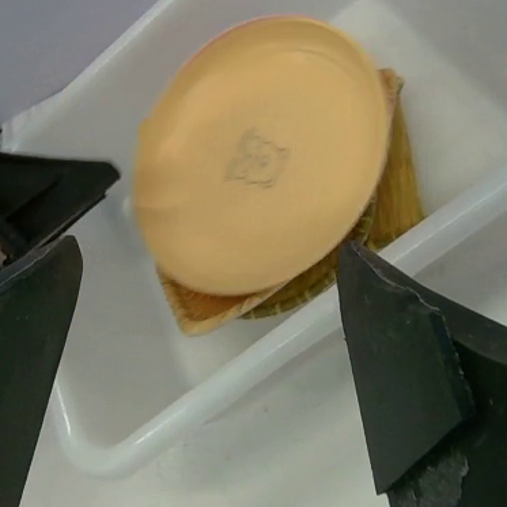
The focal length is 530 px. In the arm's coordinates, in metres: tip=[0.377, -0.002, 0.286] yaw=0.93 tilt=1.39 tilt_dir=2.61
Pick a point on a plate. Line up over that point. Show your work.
Plate: pixel (257, 163)
Going straight down, the gripper lands at: (424, 373)
Offset right in the picture ~ -0.073 m
Offset up in the picture ~ 0.133 m
Picture right, in the arm's axes = (cos(yaw), sin(yaw)) = (cos(0.93), sin(0.93)) = (0.598, 0.802)
Picture up, in the arm's axes = (-sin(yaw), cos(yaw)) = (-0.802, 0.598)
Move = offset right * picture right + offset up * picture up = -0.073 * (0.598, 0.802) + 0.133 * (-0.802, 0.598) = (-0.150, 0.021) m
New position = tip + move = (0.377, -0.002) + (-0.150, 0.021) = (0.227, 0.019) m
Distance to move = sqrt((-0.150)**2 + 0.021**2) = 0.151 m
Lined up before the move (within 0.02 m)? 0.151 >= 0.02, so no
